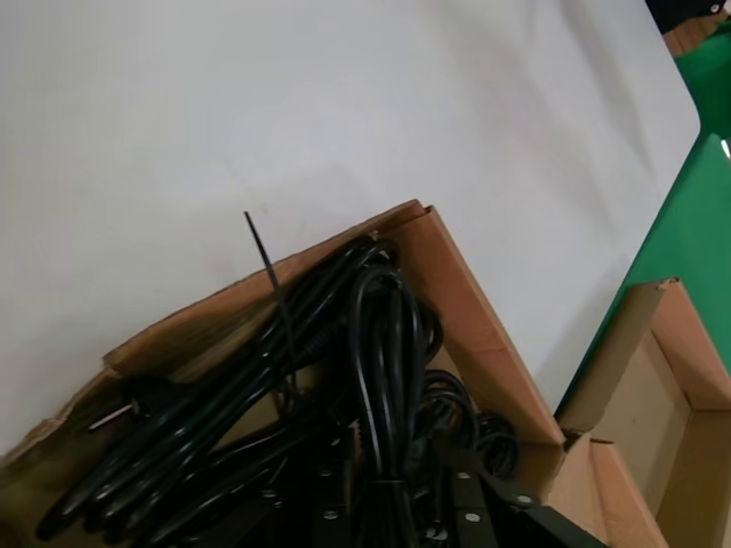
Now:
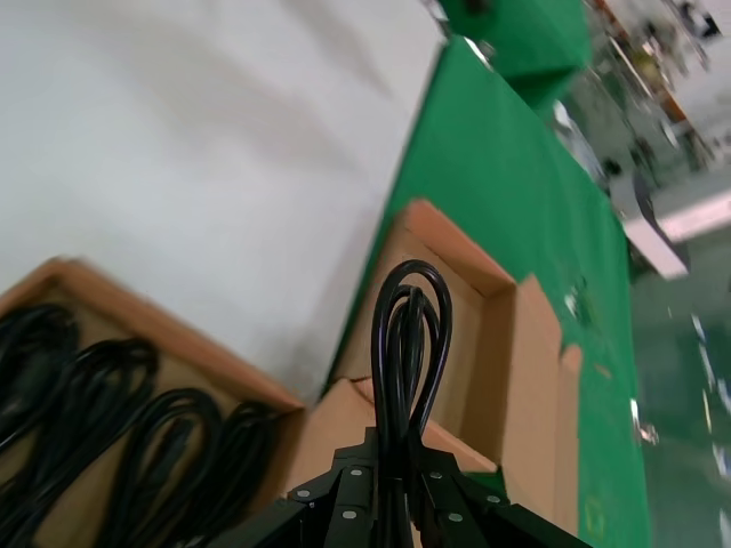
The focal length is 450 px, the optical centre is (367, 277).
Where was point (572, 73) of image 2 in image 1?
out of view
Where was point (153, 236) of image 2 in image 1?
[453, 220]
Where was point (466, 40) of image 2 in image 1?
[720, 140]
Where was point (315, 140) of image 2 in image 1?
[586, 187]
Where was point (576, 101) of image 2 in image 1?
out of view
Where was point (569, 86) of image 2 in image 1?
out of view
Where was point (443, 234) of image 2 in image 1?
[681, 326]
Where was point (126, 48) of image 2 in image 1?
[471, 49]
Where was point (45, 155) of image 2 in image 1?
[399, 116]
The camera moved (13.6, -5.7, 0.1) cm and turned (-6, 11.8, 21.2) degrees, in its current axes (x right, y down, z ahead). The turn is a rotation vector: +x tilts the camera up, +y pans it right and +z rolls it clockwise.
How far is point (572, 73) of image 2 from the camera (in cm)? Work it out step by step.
In image 1: out of view, so can't triangulate
Depth by eye ≈ 137.7 cm
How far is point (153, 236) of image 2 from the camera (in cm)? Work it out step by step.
In image 1: (453, 220)
Lens distortion: small
Without the rotation = (453, 220) rotated by (6, -11.8, -21.2) degrees = (327, 163)
Disparity in x = 327 - 153 = 174 px
Pixels from centre = 327 - 367 = -40 px
Depth = (focal length * move right - pixels from centre * move ahead) / disparity = (450 * 13.6 - (-40) * 0.1) / 174 = (6120 - (-4)) / 174 = 6124 / 174 = 35.2 cm
